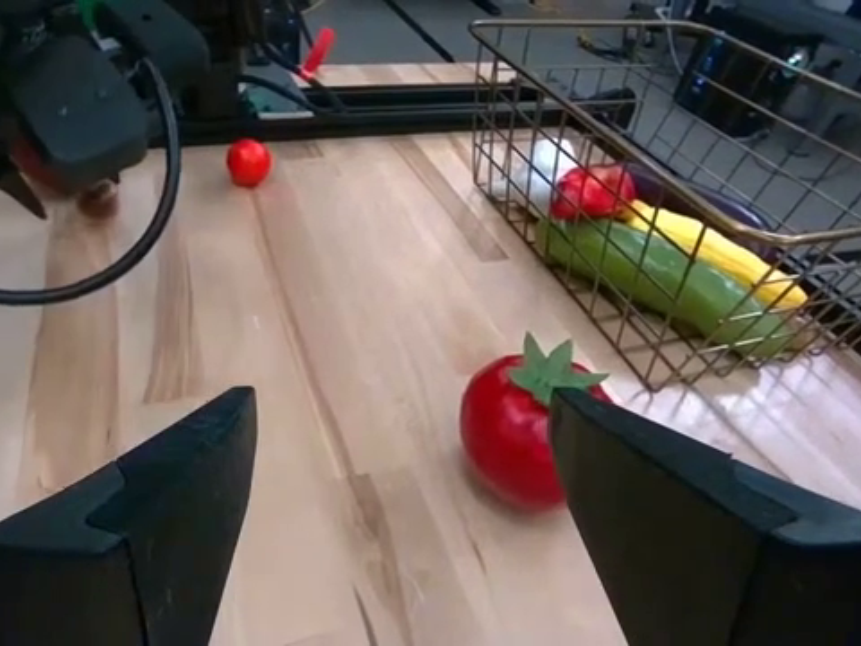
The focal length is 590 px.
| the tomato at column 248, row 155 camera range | 44.1 cm |
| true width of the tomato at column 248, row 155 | 3.5 cm |
